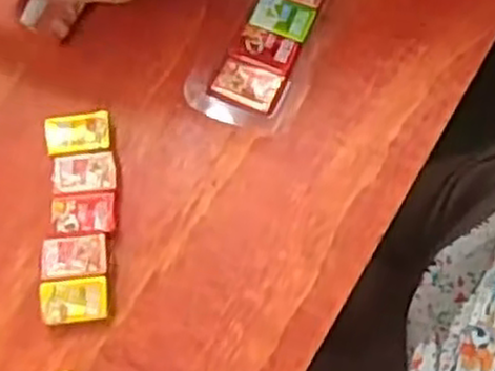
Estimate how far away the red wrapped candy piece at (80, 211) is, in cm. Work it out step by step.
Opposite edges: (50, 213), (117, 213)
Physical span ~ 2.6 cm
Span in pixels = 117 - 50 = 67 px
Focal length ~ 800 px
Depth = focal length * physical span / span in pixels = 800 * 2.6 / 67 = 31.0 cm
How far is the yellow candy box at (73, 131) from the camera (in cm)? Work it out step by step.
Opposite edges: (44, 138), (111, 129)
Physical span ~ 2.8 cm
Span in pixels = sqrt((111 - 44)**2 + (138 - 129)**2) = 68 px
Depth = focal length * physical span / span in pixels = 800 * 2.8 / 68 = 32.9 cm
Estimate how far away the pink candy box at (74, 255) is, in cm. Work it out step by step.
Opposite edges: (40, 260), (108, 255)
Physical span ~ 2.7 cm
Span in pixels = sqrt((108 - 40)**2 + (260 - 255)**2) = 68 px
Depth = focal length * physical span / span in pixels = 800 * 2.7 / 68 = 31.8 cm
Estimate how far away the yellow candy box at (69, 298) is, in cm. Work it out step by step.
Opposite edges: (39, 305), (109, 298)
Physical span ~ 2.7 cm
Span in pixels = sqrt((109 - 39)**2 + (305 - 298)**2) = 70 px
Depth = focal length * physical span / span in pixels = 800 * 2.7 / 70 = 30.9 cm
